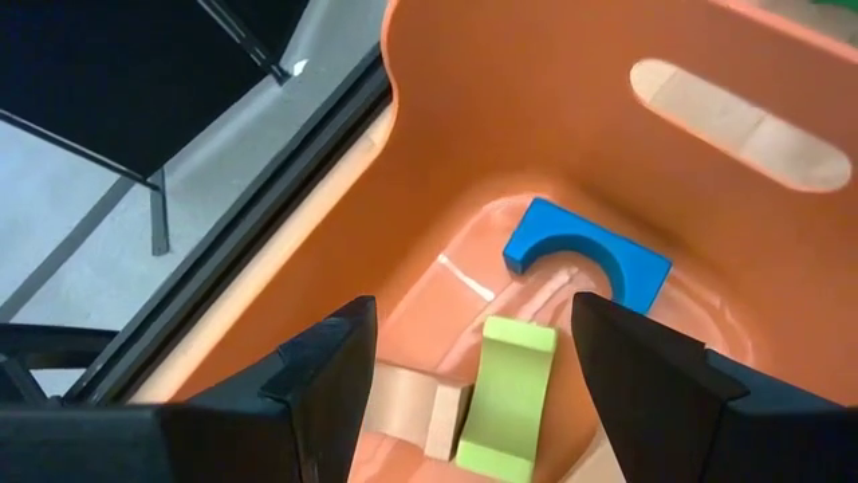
Query: Which would a vertical shutter slit moving right-to-left across the frame expose last, the blue block at <553, 230> or the plain wooden arch block at <418, 403>?
Result: the plain wooden arch block
Query: A scan reads the image's pixels row by row starting from the bottom. Which does it reach first, the plain wooden arch block at <418, 403> or the blue block at <553, 230>?
Result: the plain wooden arch block
Query: If the photo were rotated 180 degrees, which side of the blue block at <553, 230> would the plain wooden arch block at <418, 403> be on, left or right?
Result: right
